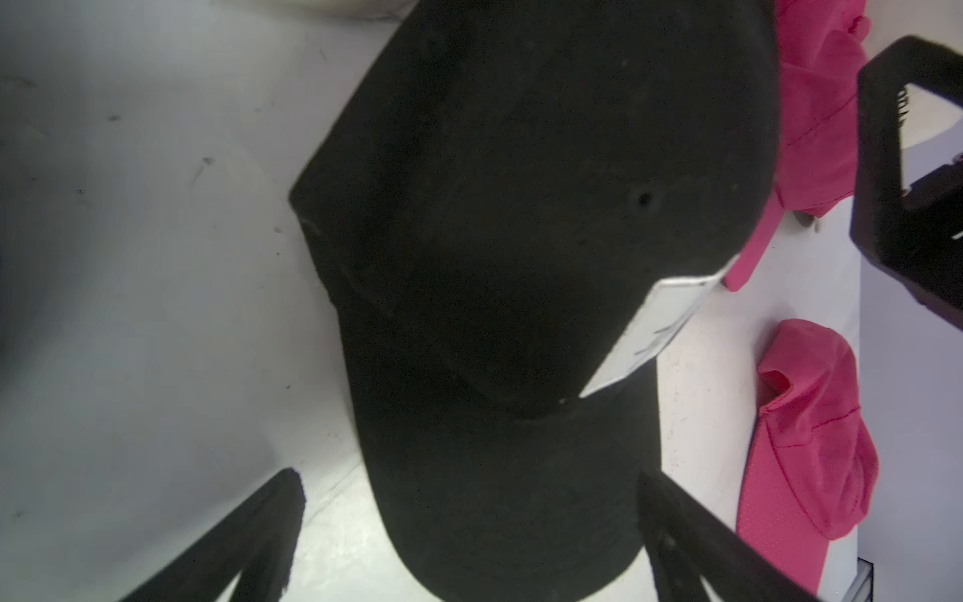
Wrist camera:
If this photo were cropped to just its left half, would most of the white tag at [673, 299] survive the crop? No.
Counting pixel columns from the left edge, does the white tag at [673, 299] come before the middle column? No.
